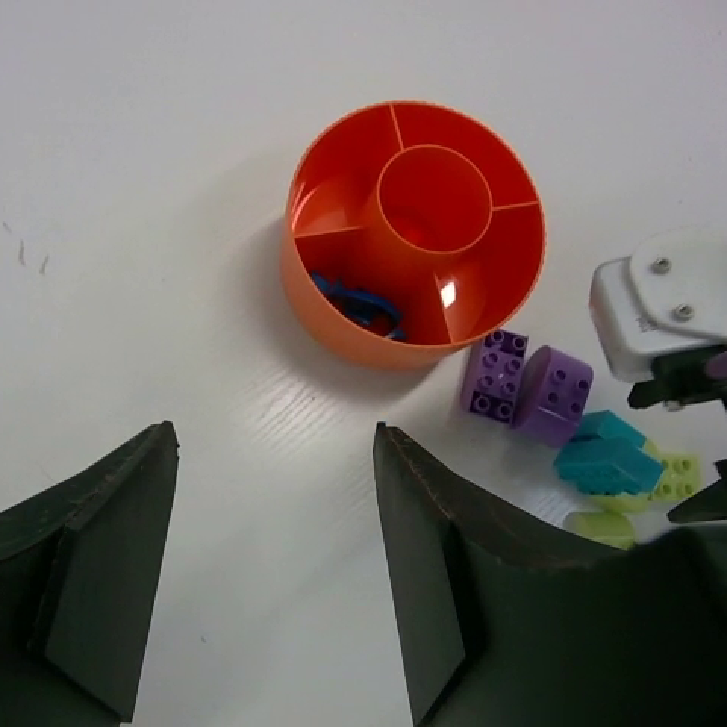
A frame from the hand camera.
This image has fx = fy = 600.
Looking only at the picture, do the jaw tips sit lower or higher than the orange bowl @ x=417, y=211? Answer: lower
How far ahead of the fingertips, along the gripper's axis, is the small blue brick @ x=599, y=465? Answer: 10.1 centimetres
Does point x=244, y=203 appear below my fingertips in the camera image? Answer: no
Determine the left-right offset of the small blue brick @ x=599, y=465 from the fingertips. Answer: right by 19.1 centimetres
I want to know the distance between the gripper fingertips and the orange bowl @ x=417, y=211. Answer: 26.6 centimetres
